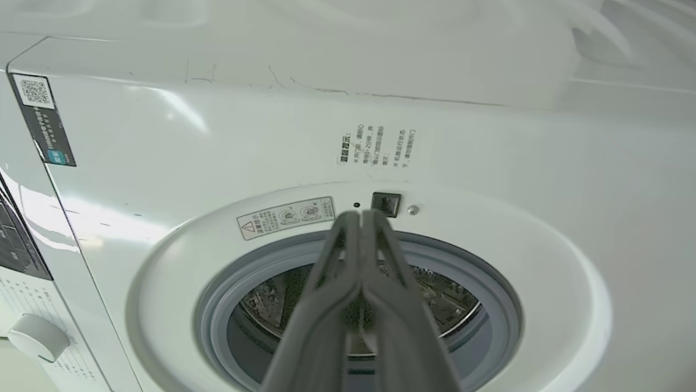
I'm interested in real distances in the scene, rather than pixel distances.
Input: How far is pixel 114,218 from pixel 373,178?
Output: about 199 millimetres
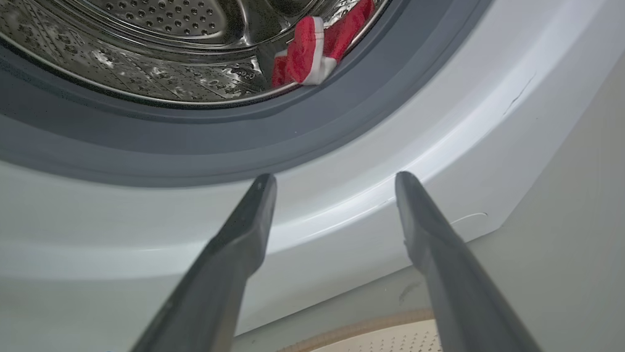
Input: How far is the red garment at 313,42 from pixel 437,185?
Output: about 172 millimetres
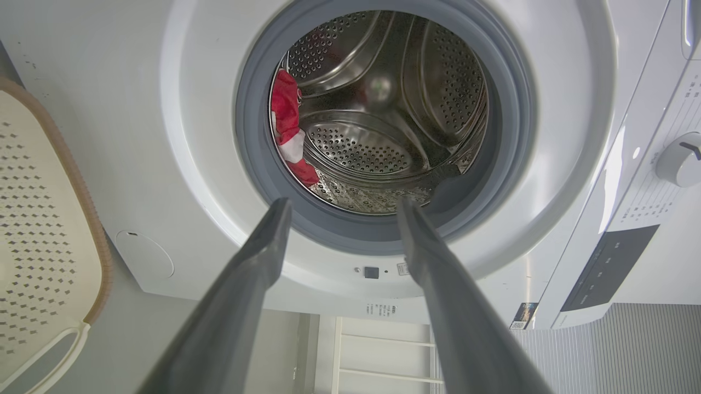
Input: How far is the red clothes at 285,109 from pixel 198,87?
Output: about 143 millimetres
